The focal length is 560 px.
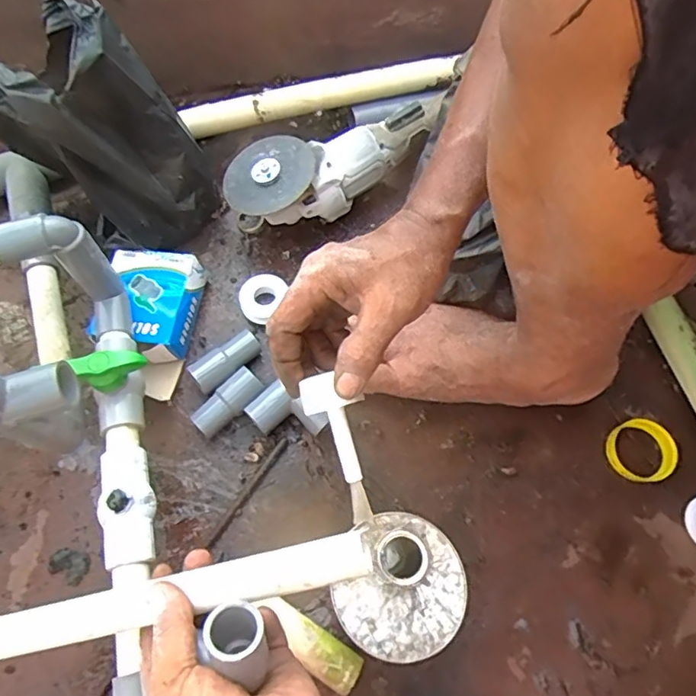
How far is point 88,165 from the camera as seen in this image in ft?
1.51

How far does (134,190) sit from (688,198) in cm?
45.1

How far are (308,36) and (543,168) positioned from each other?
501mm

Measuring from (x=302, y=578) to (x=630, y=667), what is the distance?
32.9 centimetres

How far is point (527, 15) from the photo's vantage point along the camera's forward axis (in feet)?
0.65

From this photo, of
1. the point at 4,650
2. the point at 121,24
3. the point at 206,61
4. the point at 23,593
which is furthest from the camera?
the point at 206,61

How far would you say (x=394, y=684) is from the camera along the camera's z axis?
485mm

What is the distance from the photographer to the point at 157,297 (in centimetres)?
53.9

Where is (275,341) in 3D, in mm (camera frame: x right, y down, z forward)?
(-49, -5, 372)

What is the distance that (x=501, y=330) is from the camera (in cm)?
52.2

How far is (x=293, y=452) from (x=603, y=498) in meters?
0.29

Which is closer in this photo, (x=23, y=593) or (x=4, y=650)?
(x=4, y=650)

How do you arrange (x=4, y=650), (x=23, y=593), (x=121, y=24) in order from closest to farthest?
(x=4, y=650)
(x=23, y=593)
(x=121, y=24)

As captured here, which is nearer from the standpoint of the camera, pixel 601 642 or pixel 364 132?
pixel 601 642

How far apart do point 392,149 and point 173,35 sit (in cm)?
27.4

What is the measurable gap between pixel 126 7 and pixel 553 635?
0.72m

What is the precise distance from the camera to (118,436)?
450mm

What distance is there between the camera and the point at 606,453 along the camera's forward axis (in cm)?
55.3

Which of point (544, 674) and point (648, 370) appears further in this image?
point (648, 370)

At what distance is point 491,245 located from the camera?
519 mm

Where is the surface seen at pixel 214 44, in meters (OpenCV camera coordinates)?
(-0.151, -0.344, 0.605)

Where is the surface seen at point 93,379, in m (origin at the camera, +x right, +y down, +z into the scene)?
(-0.205, 0.025, 0.438)

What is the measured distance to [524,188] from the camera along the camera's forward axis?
0.943 feet
